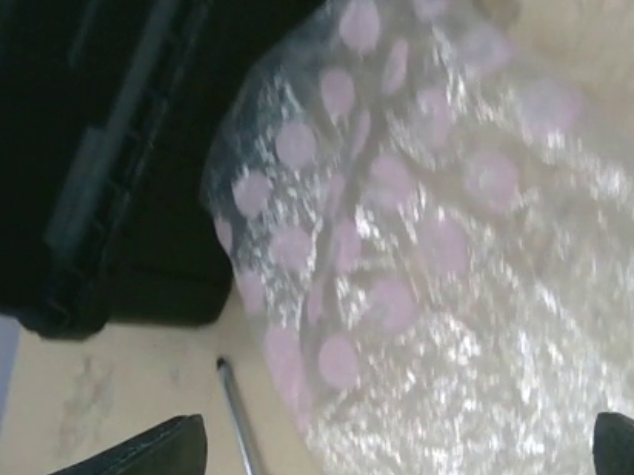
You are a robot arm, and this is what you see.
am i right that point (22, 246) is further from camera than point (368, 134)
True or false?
true

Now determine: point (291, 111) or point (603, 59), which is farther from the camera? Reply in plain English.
Point (291, 111), I'd say.

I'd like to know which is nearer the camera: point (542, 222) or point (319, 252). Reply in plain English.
The closer one is point (542, 222).

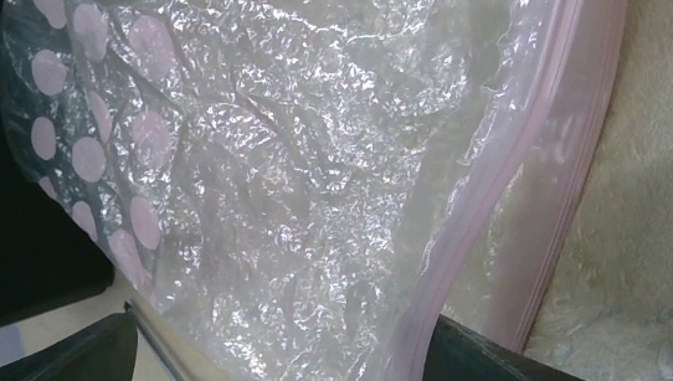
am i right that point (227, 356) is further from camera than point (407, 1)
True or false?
true

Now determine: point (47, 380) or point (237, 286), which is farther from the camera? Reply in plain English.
Point (237, 286), I'd say.

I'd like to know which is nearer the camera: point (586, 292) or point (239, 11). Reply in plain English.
The closer one is point (586, 292).

